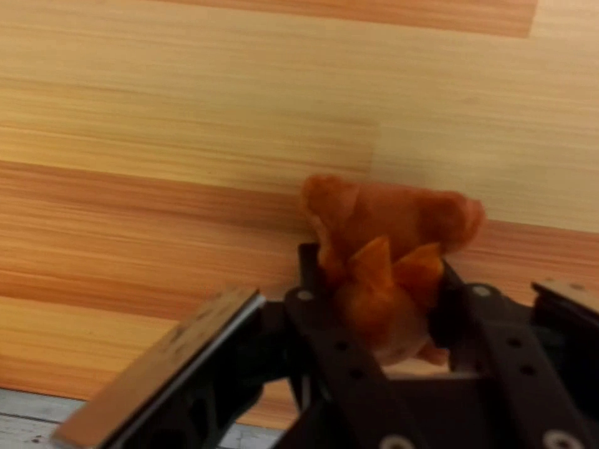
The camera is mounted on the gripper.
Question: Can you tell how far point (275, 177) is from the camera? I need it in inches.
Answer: Somewhere near 6.3in.

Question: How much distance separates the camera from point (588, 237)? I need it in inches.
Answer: The depth is 6.3in.

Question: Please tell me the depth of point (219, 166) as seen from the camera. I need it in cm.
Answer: It's roughly 16.1cm from the lens.

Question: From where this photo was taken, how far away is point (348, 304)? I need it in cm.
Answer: That's 13.1cm.

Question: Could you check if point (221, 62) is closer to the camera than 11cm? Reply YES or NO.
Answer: NO.

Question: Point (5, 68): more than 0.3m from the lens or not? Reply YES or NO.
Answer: NO.

